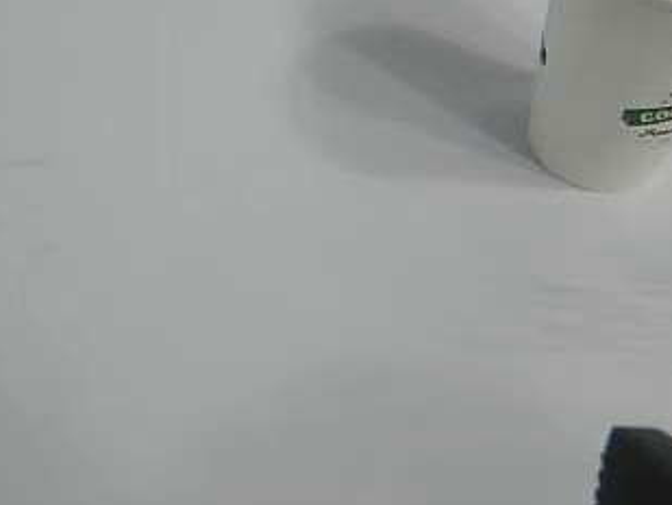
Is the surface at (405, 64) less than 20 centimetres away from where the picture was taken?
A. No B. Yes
A
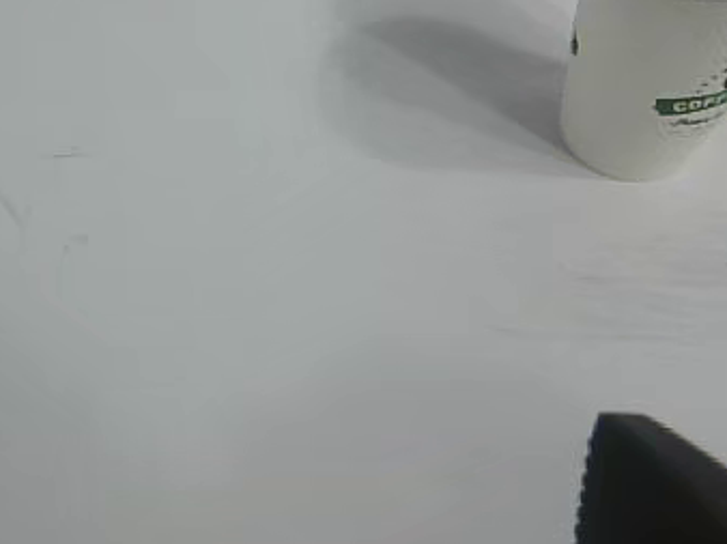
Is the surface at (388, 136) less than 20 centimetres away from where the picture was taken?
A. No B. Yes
A
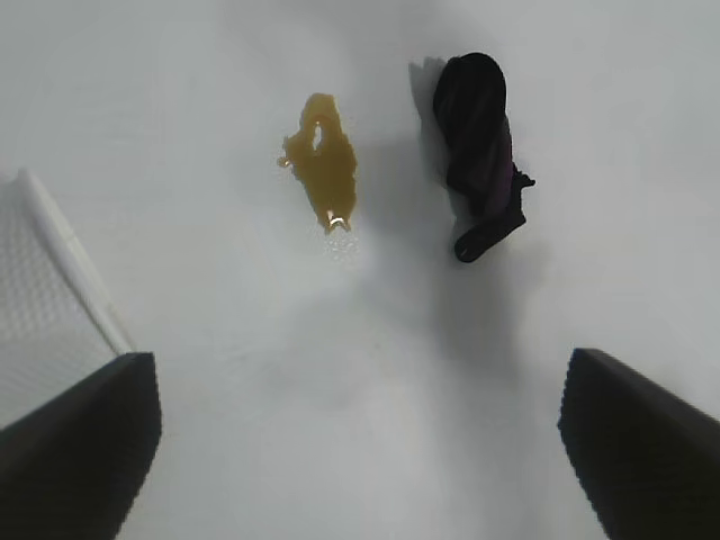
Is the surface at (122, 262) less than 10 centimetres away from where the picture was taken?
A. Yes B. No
B
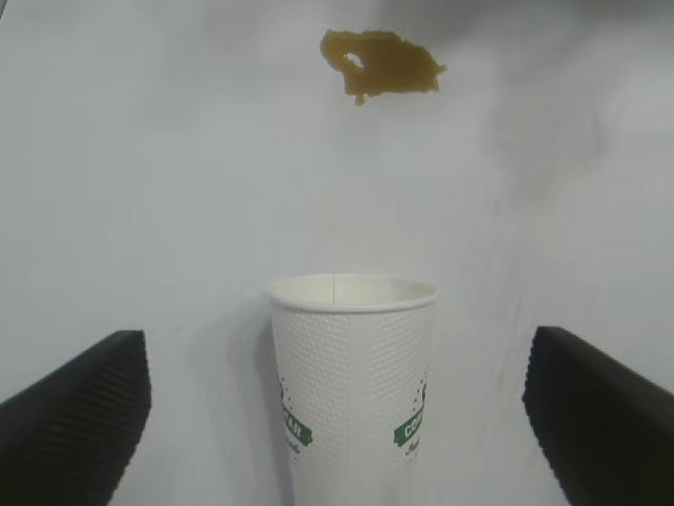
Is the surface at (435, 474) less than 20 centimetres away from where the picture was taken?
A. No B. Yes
A
